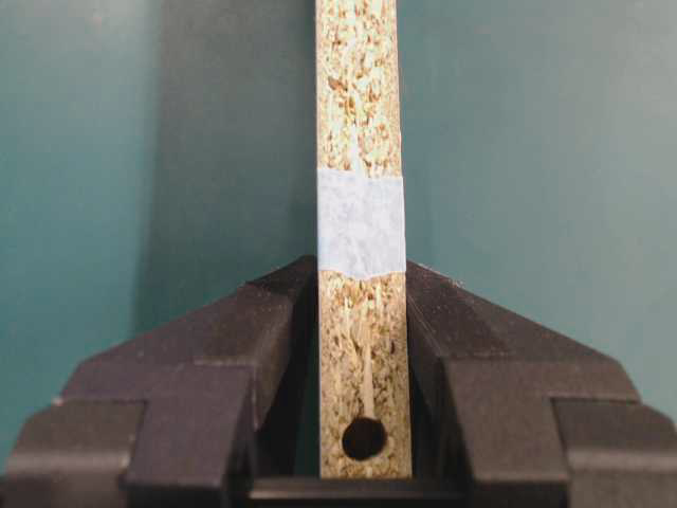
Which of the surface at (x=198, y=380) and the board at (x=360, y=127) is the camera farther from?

board at (x=360, y=127)

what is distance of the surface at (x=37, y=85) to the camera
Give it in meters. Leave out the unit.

0.17

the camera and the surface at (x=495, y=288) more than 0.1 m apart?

yes

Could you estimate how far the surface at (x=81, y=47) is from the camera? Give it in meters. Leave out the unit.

0.17

